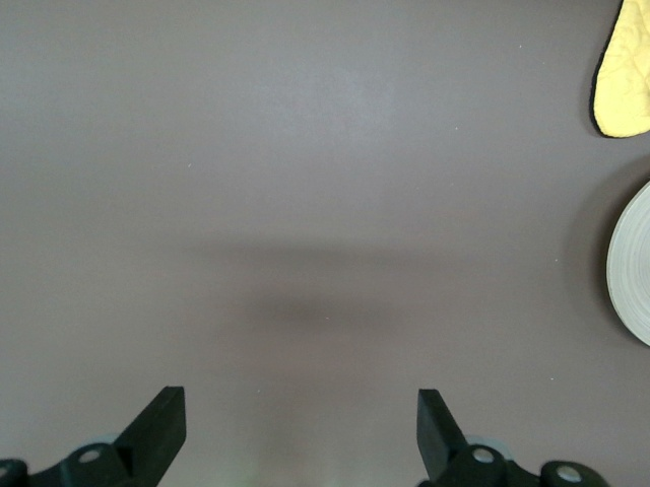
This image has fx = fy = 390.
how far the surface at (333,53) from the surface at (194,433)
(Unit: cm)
approximately 61.3 centimeters

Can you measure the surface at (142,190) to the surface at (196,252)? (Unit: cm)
approximately 11.4 centimeters

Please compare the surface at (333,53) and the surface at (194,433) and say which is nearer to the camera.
the surface at (333,53)

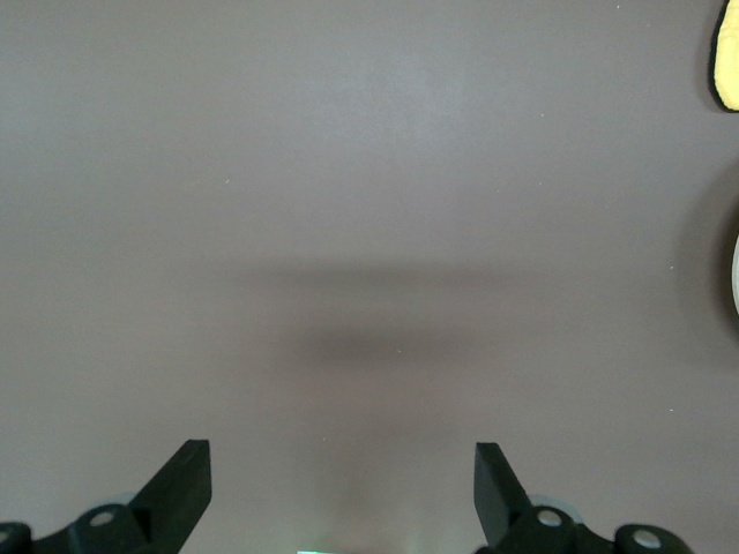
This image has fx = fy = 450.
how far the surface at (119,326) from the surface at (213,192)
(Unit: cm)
approximately 22.1 centimeters

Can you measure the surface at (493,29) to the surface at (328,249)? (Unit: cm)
approximately 30.5 centimeters

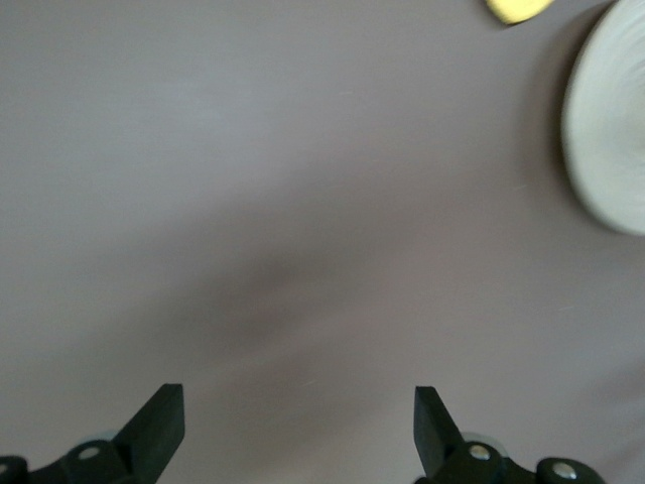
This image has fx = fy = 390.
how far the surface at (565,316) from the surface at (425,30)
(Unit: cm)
approximately 41.4 centimeters

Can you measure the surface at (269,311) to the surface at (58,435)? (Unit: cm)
approximately 24.9 centimeters

